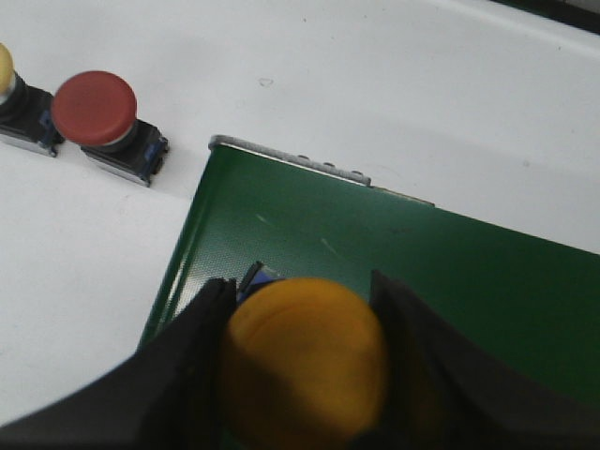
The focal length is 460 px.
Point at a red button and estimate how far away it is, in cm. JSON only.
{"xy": [95, 105], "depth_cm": 21.5}
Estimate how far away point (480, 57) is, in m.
0.324
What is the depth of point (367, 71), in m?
0.315
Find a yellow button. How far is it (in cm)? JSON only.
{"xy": [7, 69], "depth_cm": 21.8}
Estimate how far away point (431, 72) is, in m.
0.319
